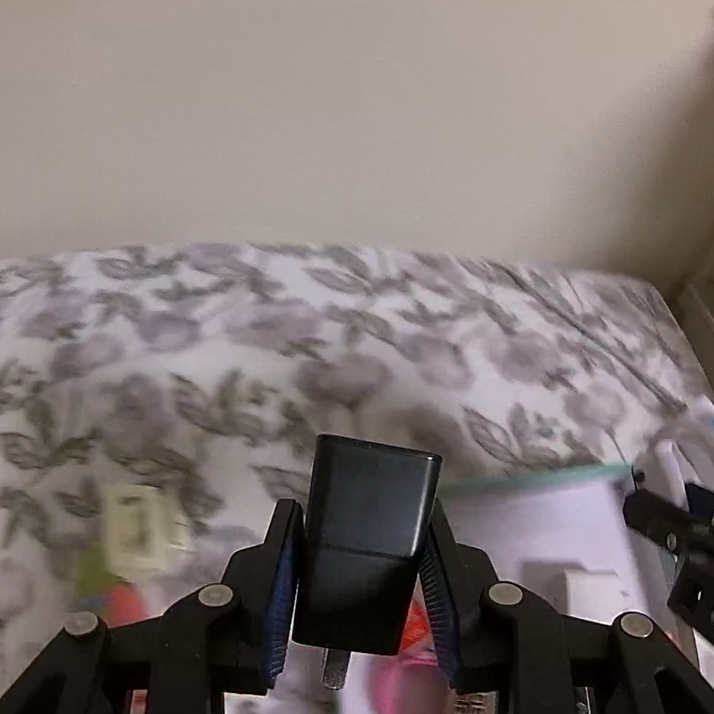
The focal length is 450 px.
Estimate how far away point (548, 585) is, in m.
0.24
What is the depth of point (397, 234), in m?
0.42
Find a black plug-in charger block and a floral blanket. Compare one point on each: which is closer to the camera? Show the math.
Black plug-in charger block: at (374, 493), depth: about 10.0 cm
Floral blanket: at (59, 392), depth: about 28.8 cm
Depths: 10.0 < 28.8
Answer: black plug-in charger block
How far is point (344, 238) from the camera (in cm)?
41.7
